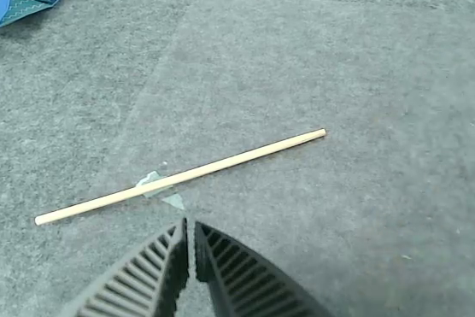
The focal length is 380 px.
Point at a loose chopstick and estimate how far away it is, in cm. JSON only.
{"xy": [177, 176], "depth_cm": 24.8}
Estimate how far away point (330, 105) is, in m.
0.270
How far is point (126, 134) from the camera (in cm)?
27.4
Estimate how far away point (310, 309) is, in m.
0.088
